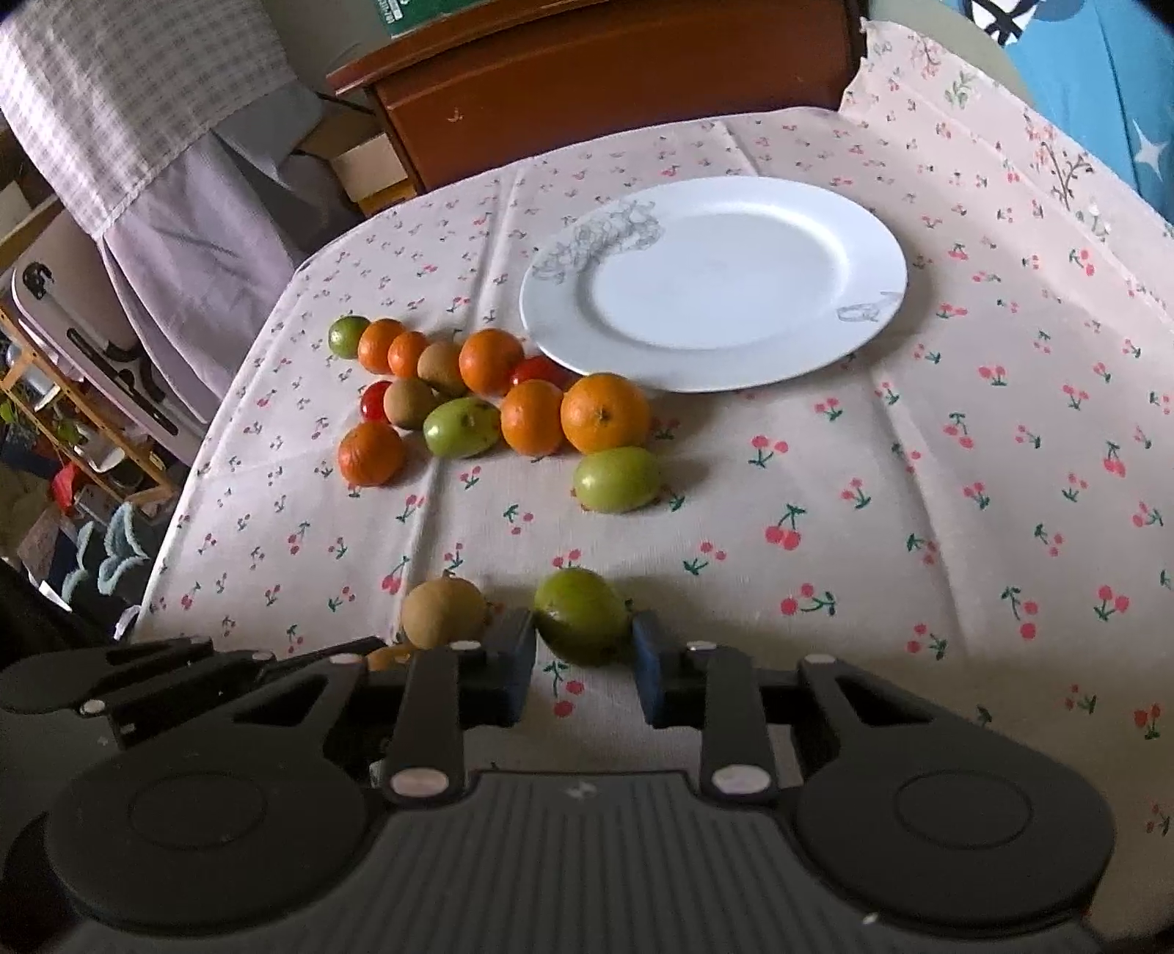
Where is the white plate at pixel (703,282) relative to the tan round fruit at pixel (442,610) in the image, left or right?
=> right
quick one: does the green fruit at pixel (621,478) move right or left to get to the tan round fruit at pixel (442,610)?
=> left
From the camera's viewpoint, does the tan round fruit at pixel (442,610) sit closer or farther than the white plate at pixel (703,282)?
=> closer
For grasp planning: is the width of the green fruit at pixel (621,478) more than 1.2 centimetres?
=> yes
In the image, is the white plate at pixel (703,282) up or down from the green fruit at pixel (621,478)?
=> up
